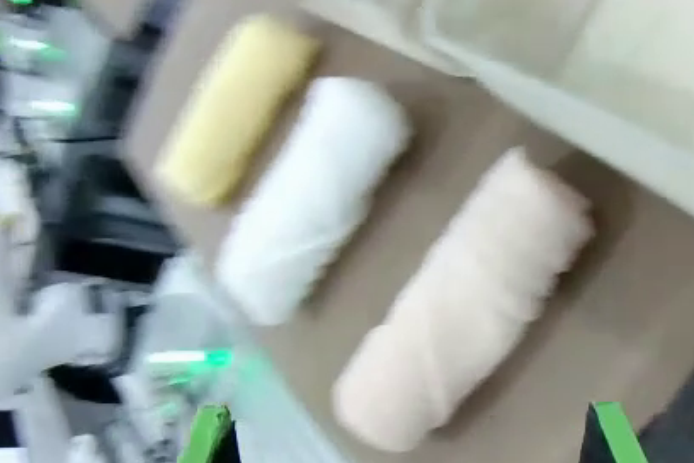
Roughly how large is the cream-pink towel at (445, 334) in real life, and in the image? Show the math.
Real size ≈ 21.2 cm
Edge pixels: (366, 443), (559, 180)
Apparent size = √((559 − 366)² + (443 − 180)²) = 326 px
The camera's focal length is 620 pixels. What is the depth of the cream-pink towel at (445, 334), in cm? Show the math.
Depth = focal length × real size ÷ apparent size = 620 × 21.2 ÷ 326 = 40.3 cm
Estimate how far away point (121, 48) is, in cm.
158.1
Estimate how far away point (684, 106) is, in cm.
36.0
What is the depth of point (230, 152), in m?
0.61
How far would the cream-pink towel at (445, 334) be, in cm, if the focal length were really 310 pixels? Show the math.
Depth = focal length × real size ÷ apparent size = 310 × 21.2 ÷ 326 = 20.2 cm
